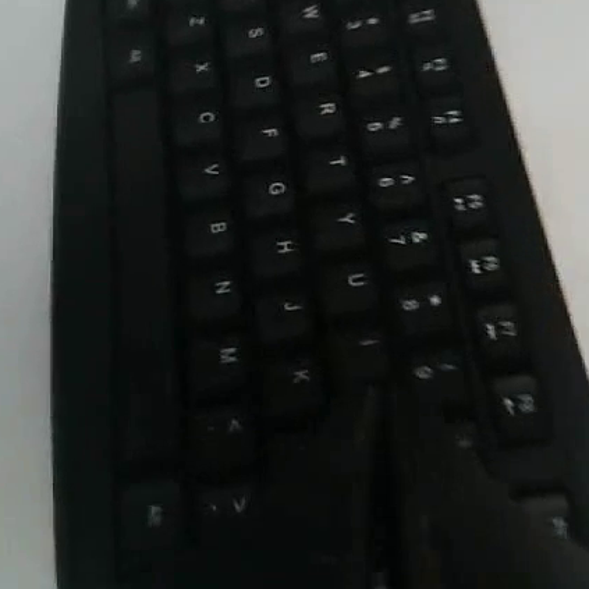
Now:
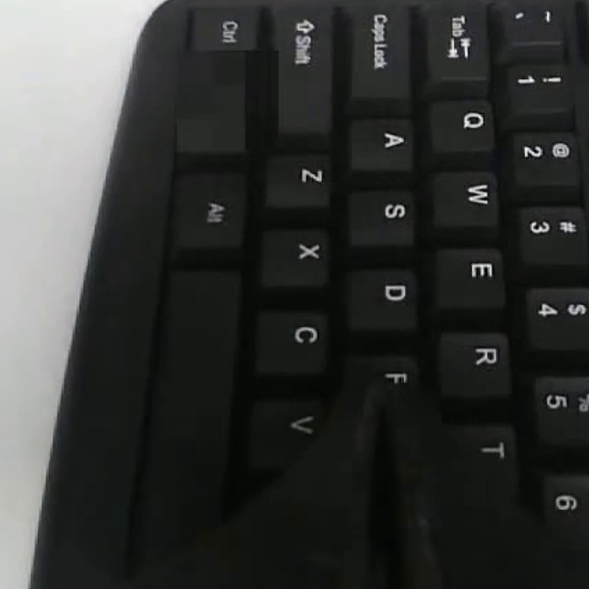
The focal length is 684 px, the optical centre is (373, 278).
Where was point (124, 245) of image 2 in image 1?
[78, 87]
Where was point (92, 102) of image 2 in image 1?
[44, 10]
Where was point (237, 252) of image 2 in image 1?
[155, 75]
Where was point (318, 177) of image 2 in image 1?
[204, 19]
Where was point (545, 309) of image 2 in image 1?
[366, 73]
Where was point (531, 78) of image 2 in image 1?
out of view
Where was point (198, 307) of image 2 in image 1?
[133, 113]
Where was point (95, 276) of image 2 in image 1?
[62, 110]
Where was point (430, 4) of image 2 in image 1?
out of view
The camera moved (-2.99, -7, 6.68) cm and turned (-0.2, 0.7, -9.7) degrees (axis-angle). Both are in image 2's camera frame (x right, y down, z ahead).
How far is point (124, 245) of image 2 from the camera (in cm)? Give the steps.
Match in image 1: (78, 87)
Lens distortion: small
With the camera's turn undone = (78, 87) rotated by (0.2, -0.7, 9.7) degrees = (105, 35)
Parallax in y = 35 - 245 = -210 px
Pixels from centre = 35 - 278 = -243 px
Depth = (focal length * move down - pixels from centre * move ahead) / parallax = (684 * (-7) - (-243) * 6.68) / (-210) = (-4788 - (-1623.24)) / (-210) = -3164.76 / (-210) = 15.1 cm
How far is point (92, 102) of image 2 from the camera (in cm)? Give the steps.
Match in image 1: (44, 10)
Lens distortion: small
With the camera's turn undone = (44, 10) rotated by (0.2, -0.7, 9.7) degrees = (84, -47)
Parallax in y = -47 - 102 = -149 px
Pixels from centre = -47 - 278 = -325 px
Depth = (focal length * move down - pixels from centre * move ahead) / parallax = (684 * (-7) - (-325) * 6.68) / (-149) = (-4788 - (-2171)) / (-149) = -2617 / (-149) = 17.6 cm
